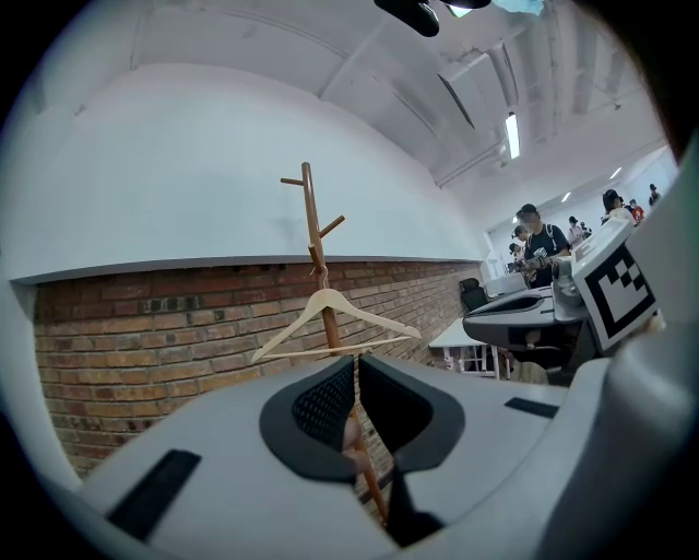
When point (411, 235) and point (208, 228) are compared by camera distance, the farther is point (411, 235).
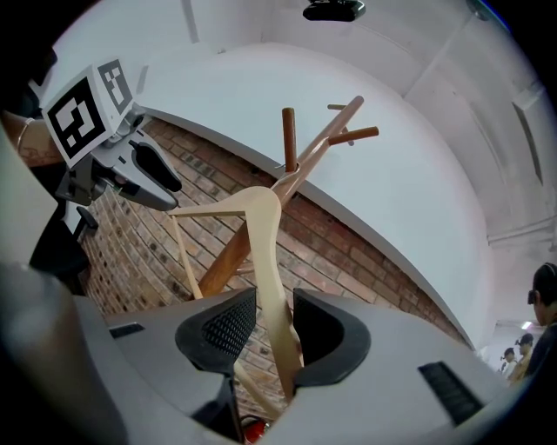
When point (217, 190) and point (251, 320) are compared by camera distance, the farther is point (217, 190).
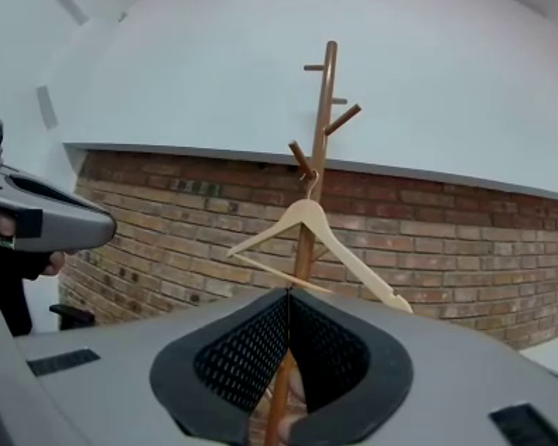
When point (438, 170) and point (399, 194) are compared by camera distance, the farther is point (399, 194).
